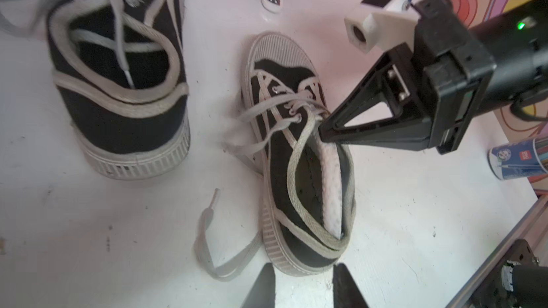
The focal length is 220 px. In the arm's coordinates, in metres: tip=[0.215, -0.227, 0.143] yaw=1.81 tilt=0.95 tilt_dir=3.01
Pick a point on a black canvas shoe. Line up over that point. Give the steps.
Black canvas shoe: pixel (279, 160)
Spot straight below the gripper: (237, 261)
Error right in the image ≈ 0.013 m
Error up in the image ≈ 0.073 m
Image right, in the arm's axes = (cos(yaw), sin(yaw)) = (cos(1.81), sin(1.81)) = (-0.237, 0.972)
Image up, in the arm's axes = (-sin(yaw), cos(yaw)) = (-0.972, -0.237)
Move = error right × image right + error up × image up = 0.013 × (-0.237, 0.972) + 0.073 × (-0.972, -0.237) = (-0.074, -0.005) m
New position = tip + move = (0.215, -0.227) + (-0.074, -0.005) = (0.141, -0.232) m
Distance to move = √((-0.074)² + (-0.005)²) = 0.074 m
Lined up before moving (within 0.02 m)? 0.074 ≥ 0.02, so no
